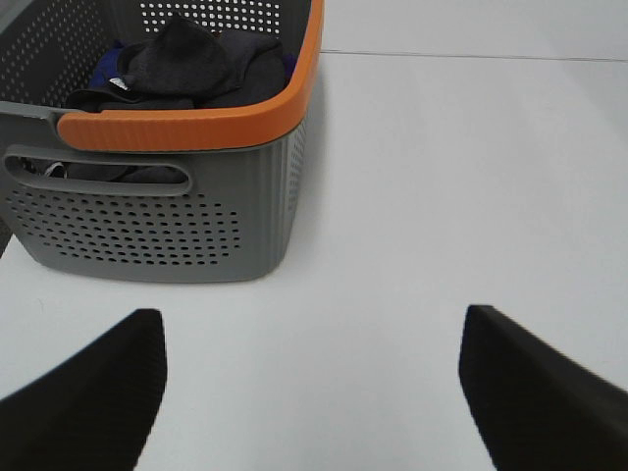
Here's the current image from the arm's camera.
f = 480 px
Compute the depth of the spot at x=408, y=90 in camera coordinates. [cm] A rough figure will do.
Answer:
65 cm.
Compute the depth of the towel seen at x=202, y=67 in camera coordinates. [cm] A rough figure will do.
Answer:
45 cm.
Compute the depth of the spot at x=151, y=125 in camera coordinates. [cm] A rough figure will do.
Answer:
28 cm.
